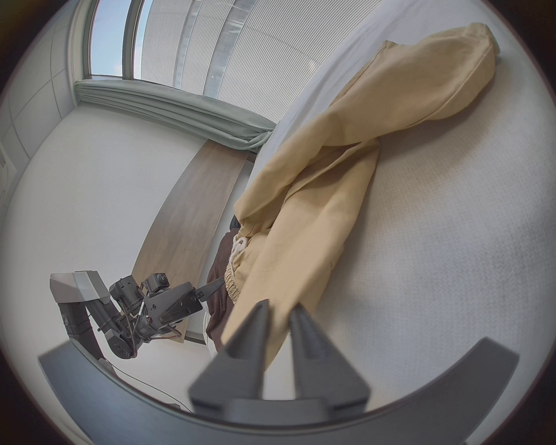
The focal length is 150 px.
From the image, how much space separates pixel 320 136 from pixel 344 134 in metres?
0.021

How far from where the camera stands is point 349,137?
10.6cm

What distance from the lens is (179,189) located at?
89.5 centimetres

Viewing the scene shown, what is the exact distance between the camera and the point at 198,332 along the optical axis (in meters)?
0.656

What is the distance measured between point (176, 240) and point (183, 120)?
964 millimetres

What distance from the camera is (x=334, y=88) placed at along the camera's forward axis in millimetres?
254

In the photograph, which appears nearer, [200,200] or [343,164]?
[343,164]

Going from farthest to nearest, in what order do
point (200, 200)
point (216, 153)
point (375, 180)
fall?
1. point (216, 153)
2. point (200, 200)
3. point (375, 180)

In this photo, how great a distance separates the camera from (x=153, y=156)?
0.908 m

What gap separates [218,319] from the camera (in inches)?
13.08

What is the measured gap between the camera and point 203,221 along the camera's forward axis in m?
0.890

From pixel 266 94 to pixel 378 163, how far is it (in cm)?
122.0

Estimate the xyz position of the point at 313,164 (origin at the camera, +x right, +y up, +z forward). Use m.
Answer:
(0.032, 0.051, 0.124)

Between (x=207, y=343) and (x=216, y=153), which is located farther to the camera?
(x=216, y=153)

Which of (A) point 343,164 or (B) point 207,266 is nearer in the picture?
(A) point 343,164

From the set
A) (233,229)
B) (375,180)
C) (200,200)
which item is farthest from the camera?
(200,200)

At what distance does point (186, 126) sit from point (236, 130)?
1.445 ft

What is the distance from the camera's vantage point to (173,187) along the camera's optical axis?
0.906m

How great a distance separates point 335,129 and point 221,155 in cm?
123.9

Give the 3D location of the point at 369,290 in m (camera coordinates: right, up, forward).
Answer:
(0.064, -0.047, 0.088)

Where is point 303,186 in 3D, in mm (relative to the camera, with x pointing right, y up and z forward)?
(22, 31, 124)

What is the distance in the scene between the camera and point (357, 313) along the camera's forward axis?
0.089 metres

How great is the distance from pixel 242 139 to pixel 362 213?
1246 mm
